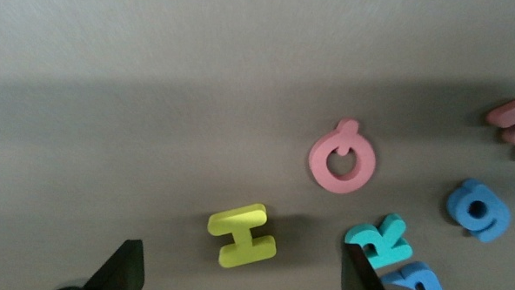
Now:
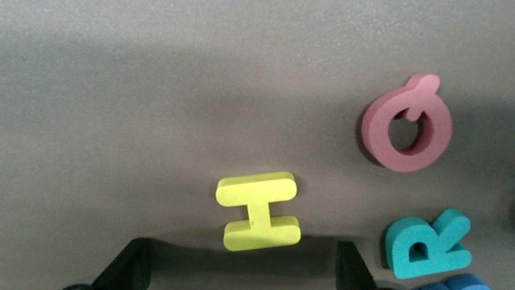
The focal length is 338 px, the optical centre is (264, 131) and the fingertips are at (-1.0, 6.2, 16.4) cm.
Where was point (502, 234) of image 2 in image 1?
[436, 227]
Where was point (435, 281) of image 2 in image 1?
[391, 271]
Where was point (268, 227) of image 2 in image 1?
[250, 247]
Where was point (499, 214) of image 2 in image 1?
[431, 212]
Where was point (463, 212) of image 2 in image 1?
[400, 215]
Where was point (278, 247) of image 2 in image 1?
[261, 260]
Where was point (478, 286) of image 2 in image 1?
[424, 271]
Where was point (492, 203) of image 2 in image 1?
[423, 205]
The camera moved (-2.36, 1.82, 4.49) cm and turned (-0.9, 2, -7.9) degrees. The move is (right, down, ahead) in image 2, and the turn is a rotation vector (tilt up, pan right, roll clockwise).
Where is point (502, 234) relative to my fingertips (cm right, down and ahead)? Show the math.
Match in image 1: (436, 227)
Lens distortion: small
With the camera's turn undone = (436, 227) rotated by (0.9, -2, 7.9) degrees = (407, 241)
Parallax in x = 407 - 502 = -95 px
Pixels from centre = 407 - 264 = 143 px
Depth = (focal length * move right - pixels from centre * move ahead) / parallax = (338 * (-2.36) - 143 * 4.49) / (-95) = (-797.68 - 642.07) / (-95) = -1439.75 / (-95) = 15.2 cm
Right of the camera = (x - centre x) * depth / focal length = (502 - 264) * 15.2 / 338 = 10.7 cm
Down from the camera = (y - centre y) * depth / focal length = (234 - 131) * 15.2 / 338 = 4.6 cm
From the fingertips = (right, down, depth) - fingertips = (10.7, 4.6, 15.2) - (-1.0, 6.2, 16.4) = (11.7, -1.6, -1.2) cm
If I closed now, would that point be between the fingertips? no
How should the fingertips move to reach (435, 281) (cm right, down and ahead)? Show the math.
Match in image 1: (391, 271)
Lens distortion: small
With the camera's turn undone = (391, 271) rotated by (0.9, -2, 7.9) degrees = (357, 278)
Parallax in x = 357 - 435 = -78 px
Pixels from centre = 357 - 264 = 93 px
Depth = (focal length * move right - pixels from centre * move ahead) / parallax = (338 * (-2.36) - 93 * 4.49) / (-78) = (-797.68 - 417.57) / (-78) = -1215.25 / (-78) = 15.6 cm
Right of the camera = (x - centre x) * depth / focal length = (435 - 264) * 15.6 / 338 = 7.9 cm
Down from the camera = (y - centre y) * depth / focal length = (281 - 131) * 15.6 / 338 = 6.9 cm
From the fingertips = (right, down, depth) - fingertips = (7.9, 6.9, 15.6) - (-1.0, 6.2, 16.4) = (8.9, 0.7, -0.8) cm
If I closed now, would that point be between the fingertips? no
